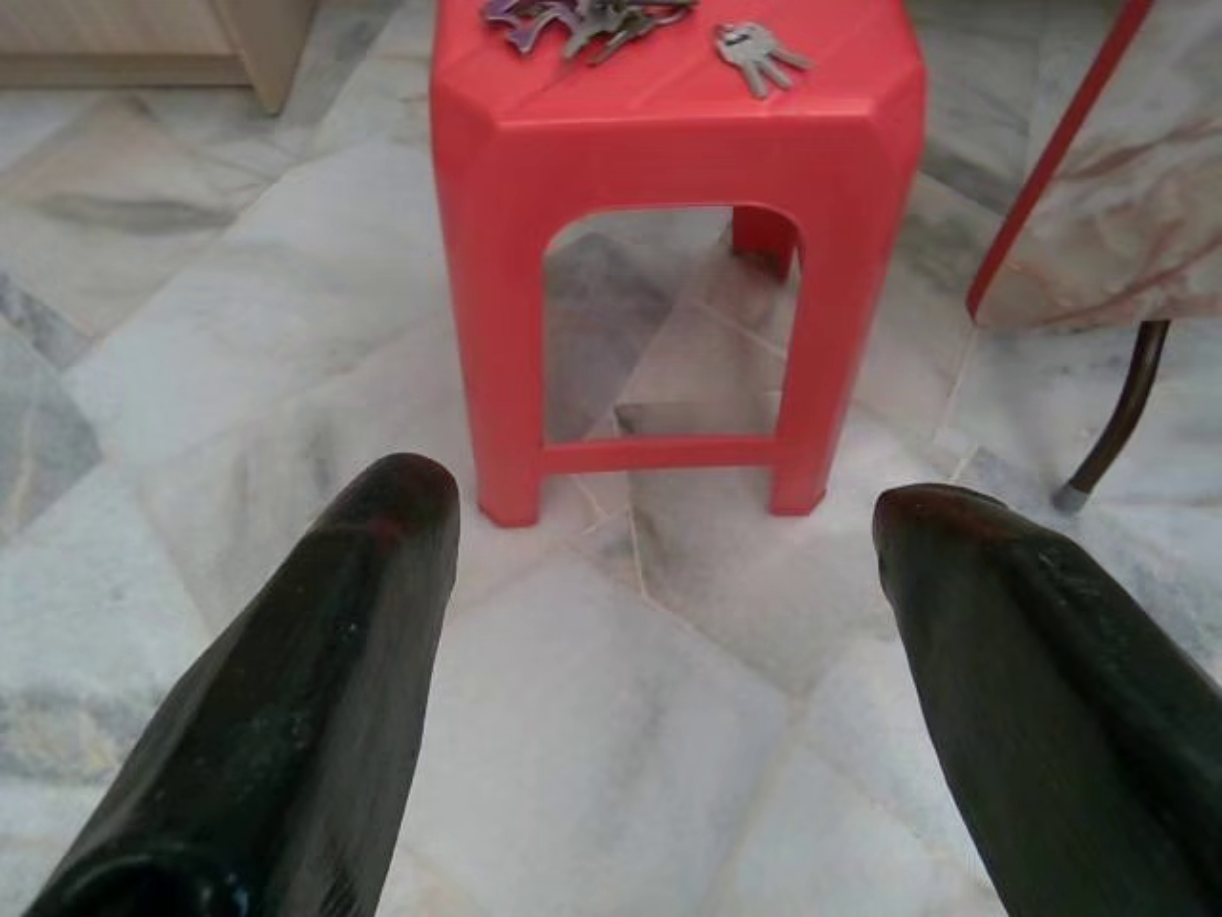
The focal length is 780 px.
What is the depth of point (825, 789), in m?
0.642
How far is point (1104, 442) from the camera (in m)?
0.691
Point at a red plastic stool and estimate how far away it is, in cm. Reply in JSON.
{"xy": [548, 142], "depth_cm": 38.2}
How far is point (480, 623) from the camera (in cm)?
70.9
